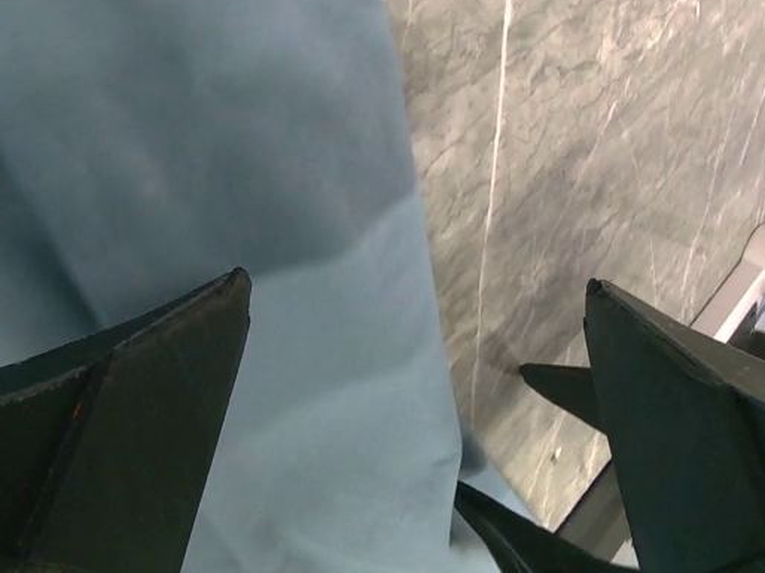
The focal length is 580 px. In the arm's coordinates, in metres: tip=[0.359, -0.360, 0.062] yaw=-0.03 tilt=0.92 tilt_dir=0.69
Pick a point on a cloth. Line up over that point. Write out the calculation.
Cloth: pixel (183, 104)
Going straight down, the gripper lands at: (325, 245)
Offset right in the picture: about -0.036 m
Offset up in the picture: about 0.045 m
Picture right, in the arm's axes = (cos(yaw), sin(yaw)) = (cos(-0.03), sin(-0.03)) = (1.000, -0.030)
Picture up, in the arm's axes = (-sin(yaw), cos(yaw)) = (0.030, 1.000)
Move = offset right * picture right + offset up * picture up = -0.036 * (1.000, -0.030) + 0.045 * (0.030, 1.000) = (-0.035, 0.046) m
New position = tip + move = (0.359, -0.360) + (-0.035, 0.046) = (0.324, -0.314) m
Length of the move = sqrt((-0.035)^2 + 0.046^2) = 0.058 m
Lined up to begin with (within 0.02 m)? 0.058 >= 0.02, so no
